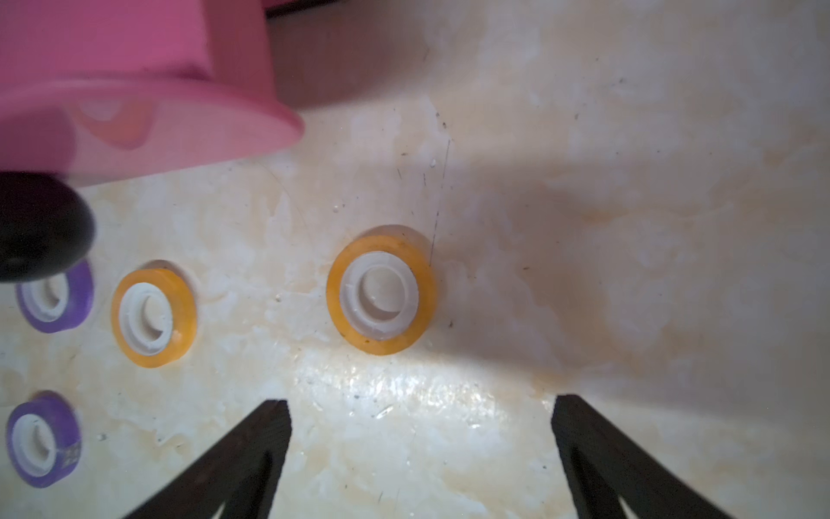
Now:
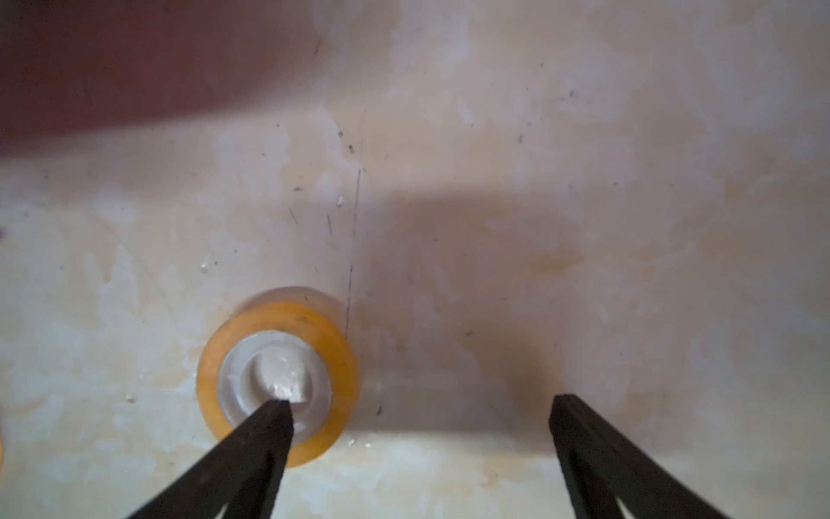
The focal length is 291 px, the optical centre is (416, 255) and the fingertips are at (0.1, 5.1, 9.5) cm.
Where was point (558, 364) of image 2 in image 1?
[602, 299]
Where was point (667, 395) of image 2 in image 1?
[701, 333]
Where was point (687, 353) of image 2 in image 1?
[723, 298]
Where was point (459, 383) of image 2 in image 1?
[516, 308]
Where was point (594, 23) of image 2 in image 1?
[644, 23]
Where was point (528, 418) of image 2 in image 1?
[572, 344]
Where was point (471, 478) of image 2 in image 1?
[522, 389]
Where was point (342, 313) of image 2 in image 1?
[428, 246]
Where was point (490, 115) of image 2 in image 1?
[553, 99]
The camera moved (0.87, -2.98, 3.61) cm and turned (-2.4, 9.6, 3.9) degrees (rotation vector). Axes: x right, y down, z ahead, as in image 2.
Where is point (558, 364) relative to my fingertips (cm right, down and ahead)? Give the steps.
Match in image 1: (602, 299)
Lens distortion: small
With the camera's turn undone = (602, 299) rotated by (2.4, -9.6, -3.9) degrees = (541, 273)
Parallax in y = 273 - 364 = -91 px
Pixels from centre = 273 - 255 = 18 px
Depth = (focal length * move down - pixels from centre * move ahead) / parallax = (291 * (-2.98) - 18 * 3.61) / (-91) = (-867.18 - 64.98) / (-91) = -932.16 / (-91) = 10.2 cm
Right of the camera ≈ 5.0 cm
Down from the camera ≈ 3.6 cm
Offset = (right, down, depth) - fingertips = (5.0, 3.6, 10.2) - (0.1, 5.1, 9.5) = (4.9, -1.5, 0.7) cm
Is that point where the fingertips would close? maybe
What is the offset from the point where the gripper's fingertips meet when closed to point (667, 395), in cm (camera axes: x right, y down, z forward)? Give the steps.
Match in image 1: (701, 333)
Lens distortion: small
With the camera's turn undone = (701, 333) rotated by (2.4, -9.6, -3.9) degrees = (620, 296)
Parallax in y = 296 - 395 = -99 px
Pixels from centre = 296 - 255 = 41 px
Depth = (focal length * move down - pixels from centre * move ahead) / parallax = (291 * (-2.98) - 41 * 3.61) / (-99) = (-867.18 - 148.01) / (-99) = -1015.19 / (-99) = 10.3 cm
Right of the camera ≈ 8.9 cm
Down from the camera ≈ 4.6 cm
Offset = (right, down, depth) - fingertips = (8.9, 4.6, 10.3) - (0.1, 5.1, 9.5) = (8.8, -0.5, 0.8) cm
Is that point where the fingertips would close? no
